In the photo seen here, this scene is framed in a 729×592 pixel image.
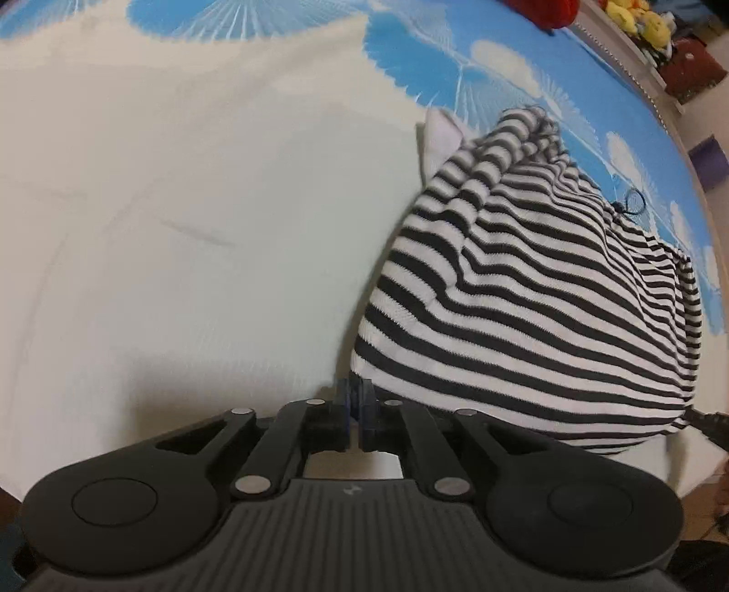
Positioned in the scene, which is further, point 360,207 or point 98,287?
point 360,207

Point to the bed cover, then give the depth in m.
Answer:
(182,228), 0.182 m

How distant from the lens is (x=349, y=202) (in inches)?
8.69

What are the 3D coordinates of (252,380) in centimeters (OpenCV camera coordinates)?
(-5.6, 4.1, 17.6)

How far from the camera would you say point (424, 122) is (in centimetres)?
26.7

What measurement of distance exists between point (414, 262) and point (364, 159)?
0.327 ft

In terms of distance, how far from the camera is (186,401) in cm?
16.1

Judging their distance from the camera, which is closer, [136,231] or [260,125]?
[136,231]

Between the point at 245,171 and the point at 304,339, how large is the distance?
0.116 metres

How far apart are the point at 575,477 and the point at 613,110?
87.8cm

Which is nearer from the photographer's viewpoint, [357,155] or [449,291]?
[449,291]

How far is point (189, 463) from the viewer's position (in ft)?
0.207

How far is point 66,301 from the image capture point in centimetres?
14.8

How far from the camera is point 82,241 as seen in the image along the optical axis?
158 millimetres

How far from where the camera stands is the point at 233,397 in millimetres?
170

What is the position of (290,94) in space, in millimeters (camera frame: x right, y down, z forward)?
(-51, -168, 229)

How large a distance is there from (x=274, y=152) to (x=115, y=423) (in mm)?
198

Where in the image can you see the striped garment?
(524, 296)

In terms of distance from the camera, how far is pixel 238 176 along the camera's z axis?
0.658ft
